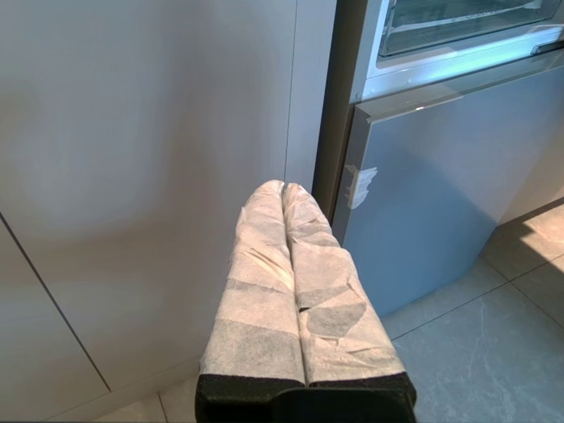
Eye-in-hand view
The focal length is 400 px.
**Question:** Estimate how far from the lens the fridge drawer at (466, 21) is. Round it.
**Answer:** 32 inches

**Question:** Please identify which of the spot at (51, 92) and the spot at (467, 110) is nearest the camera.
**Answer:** the spot at (51, 92)

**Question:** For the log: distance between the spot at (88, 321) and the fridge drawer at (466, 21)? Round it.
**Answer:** 37 inches

